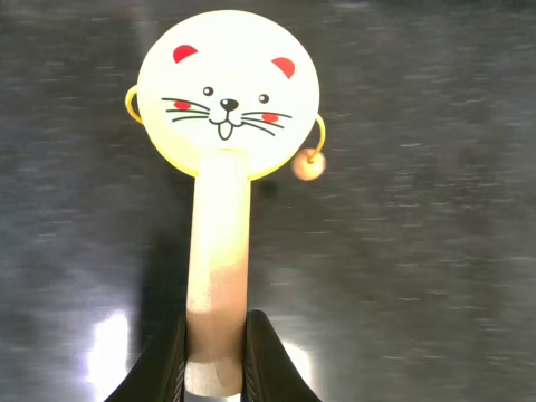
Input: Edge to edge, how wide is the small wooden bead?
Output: Roughly 0.015 meters.
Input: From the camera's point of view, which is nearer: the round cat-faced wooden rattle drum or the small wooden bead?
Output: Going with the round cat-faced wooden rattle drum.
